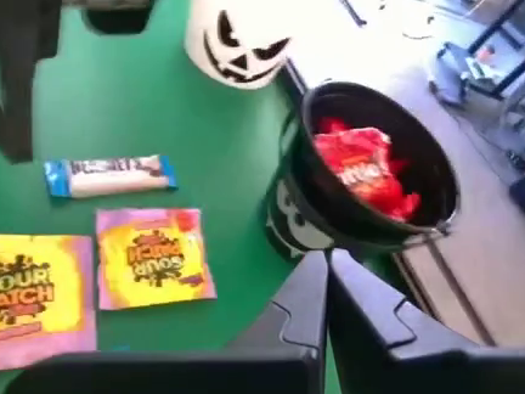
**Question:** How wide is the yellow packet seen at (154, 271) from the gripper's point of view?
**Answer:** About 7.2 centimetres.

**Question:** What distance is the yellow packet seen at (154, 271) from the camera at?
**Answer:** It's about 27.2 centimetres away.

